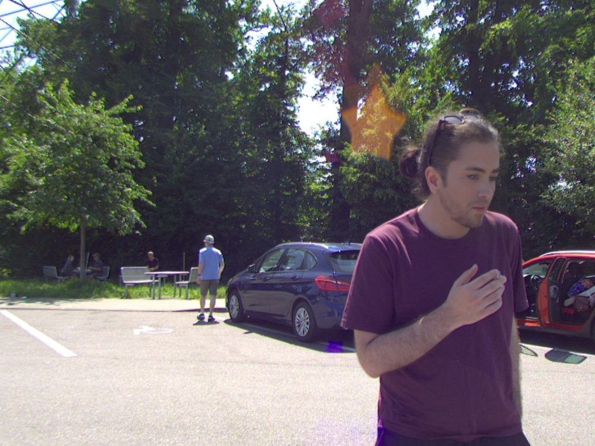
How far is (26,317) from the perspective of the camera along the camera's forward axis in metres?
12.2

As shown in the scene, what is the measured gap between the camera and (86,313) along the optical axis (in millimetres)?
13000

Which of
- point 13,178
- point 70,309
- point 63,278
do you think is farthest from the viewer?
point 13,178

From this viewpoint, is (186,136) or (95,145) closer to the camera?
(95,145)

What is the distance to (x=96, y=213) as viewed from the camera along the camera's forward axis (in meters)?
18.0

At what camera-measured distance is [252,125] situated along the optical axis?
28.0 m

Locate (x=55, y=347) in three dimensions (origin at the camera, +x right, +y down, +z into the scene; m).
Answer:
(-3.53, 1.75, 8.64)

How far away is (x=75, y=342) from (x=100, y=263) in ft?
51.4

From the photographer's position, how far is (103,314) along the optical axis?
12.8 m

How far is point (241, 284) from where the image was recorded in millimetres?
12031

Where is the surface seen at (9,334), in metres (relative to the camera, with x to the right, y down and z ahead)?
(-4.80, 1.81, 9.91)

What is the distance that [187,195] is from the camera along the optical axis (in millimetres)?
25748

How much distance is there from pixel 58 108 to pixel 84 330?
414 inches

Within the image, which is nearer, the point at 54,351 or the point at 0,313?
the point at 54,351

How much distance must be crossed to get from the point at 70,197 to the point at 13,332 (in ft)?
28.1

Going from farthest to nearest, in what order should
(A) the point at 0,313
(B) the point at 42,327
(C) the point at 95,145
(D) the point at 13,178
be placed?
(D) the point at 13,178 → (C) the point at 95,145 → (A) the point at 0,313 → (B) the point at 42,327

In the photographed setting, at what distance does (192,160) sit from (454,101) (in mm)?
27167

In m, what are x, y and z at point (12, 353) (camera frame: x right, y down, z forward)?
(-3.89, 1.73, 8.12)

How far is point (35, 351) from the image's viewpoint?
824 centimetres

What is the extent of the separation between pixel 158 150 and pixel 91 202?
10.5 meters

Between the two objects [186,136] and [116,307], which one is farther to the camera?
[186,136]

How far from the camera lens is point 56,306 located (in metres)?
14.3

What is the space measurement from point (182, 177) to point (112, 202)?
8394 mm
